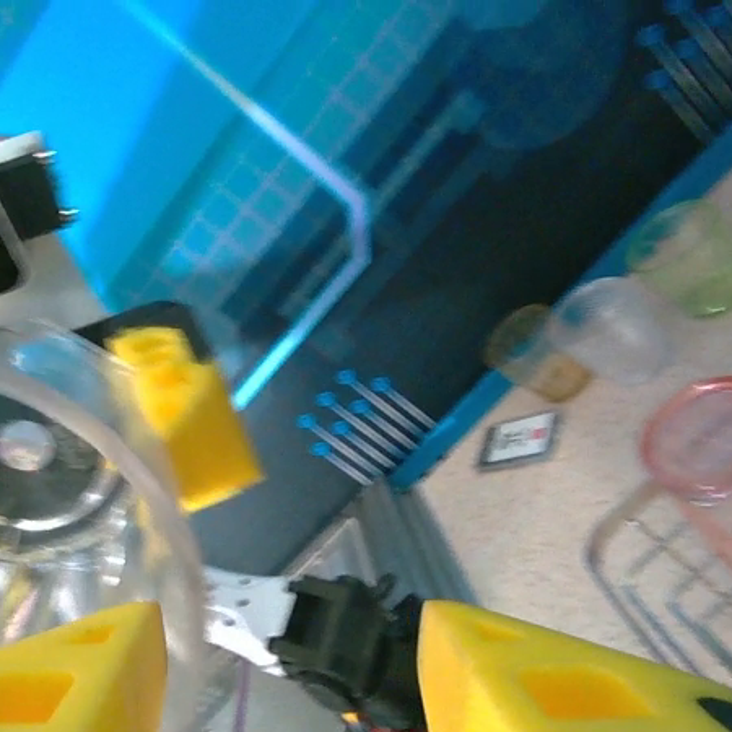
1. Compute the distance along the gripper's forward axis from the finger tips to the red-pink cup at (719, 443).
0.166 m more.
2. How far to the left or right of where the gripper is pointing is the red-pink cup at (719, 443)?
0.185 m to the right or so.
